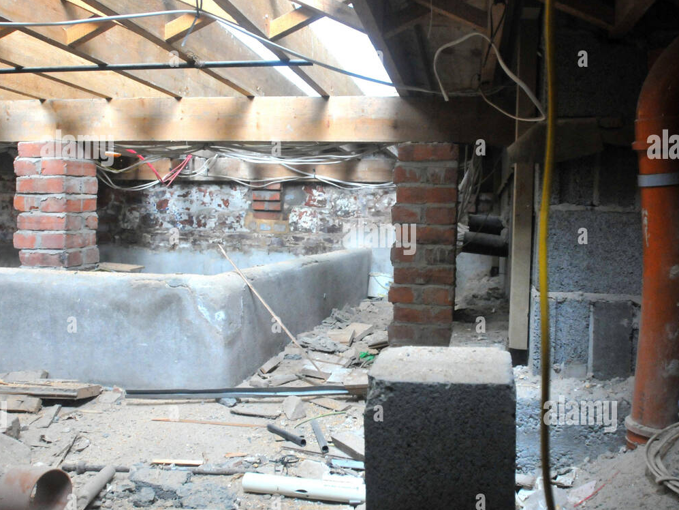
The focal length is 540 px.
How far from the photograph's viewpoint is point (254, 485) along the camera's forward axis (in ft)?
6.30

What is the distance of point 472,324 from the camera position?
281 cm

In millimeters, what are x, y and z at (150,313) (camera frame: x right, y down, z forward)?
(-982, 309, 2906)

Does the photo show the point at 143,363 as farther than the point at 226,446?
Yes

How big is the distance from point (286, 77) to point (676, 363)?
2981mm

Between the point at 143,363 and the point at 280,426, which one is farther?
the point at 143,363

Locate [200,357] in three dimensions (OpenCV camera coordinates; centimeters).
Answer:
(-71, 53, 284)

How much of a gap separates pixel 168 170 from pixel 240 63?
13.1ft

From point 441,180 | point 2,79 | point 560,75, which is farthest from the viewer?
point 2,79

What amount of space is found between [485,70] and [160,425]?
2158mm

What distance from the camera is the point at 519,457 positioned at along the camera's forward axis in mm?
1897

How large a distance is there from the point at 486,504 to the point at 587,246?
1.12 meters

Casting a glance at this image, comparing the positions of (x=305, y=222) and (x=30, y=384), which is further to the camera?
(x=305, y=222)

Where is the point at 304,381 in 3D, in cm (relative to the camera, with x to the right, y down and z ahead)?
(-20, 72, 308)

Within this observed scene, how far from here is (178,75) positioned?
10.7 ft

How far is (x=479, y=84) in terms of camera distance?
265cm

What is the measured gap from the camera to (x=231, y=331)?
2880 millimetres

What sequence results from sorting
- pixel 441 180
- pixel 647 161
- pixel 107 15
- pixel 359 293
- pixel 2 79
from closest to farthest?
pixel 647 161 → pixel 107 15 → pixel 441 180 → pixel 2 79 → pixel 359 293

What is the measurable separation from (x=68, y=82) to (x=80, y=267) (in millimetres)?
1185

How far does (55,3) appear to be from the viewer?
247 centimetres

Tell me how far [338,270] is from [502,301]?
163cm

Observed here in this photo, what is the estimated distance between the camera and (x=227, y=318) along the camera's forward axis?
2.84m

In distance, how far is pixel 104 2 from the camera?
2080 mm
